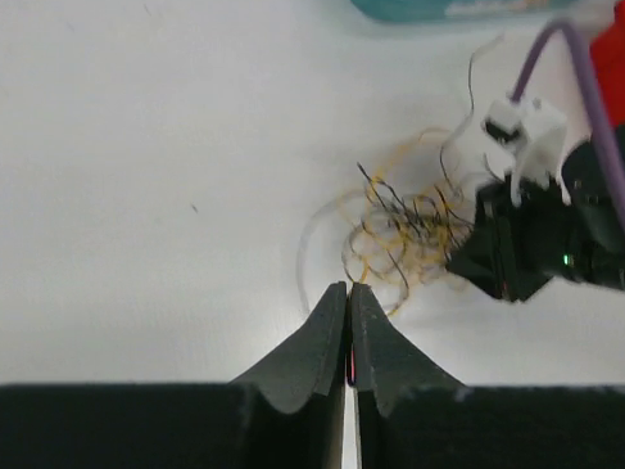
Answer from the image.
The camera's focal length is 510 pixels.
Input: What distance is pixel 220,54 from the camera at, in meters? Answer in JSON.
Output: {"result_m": 0.503}
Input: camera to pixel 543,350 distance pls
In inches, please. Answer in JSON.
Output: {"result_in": 19.3}
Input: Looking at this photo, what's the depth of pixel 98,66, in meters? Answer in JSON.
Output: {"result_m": 0.483}
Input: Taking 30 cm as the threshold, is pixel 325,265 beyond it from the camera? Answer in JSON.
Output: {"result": true}
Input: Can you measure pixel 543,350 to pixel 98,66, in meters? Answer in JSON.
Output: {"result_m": 0.511}
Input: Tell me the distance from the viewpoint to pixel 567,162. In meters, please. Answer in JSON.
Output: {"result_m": 0.284}
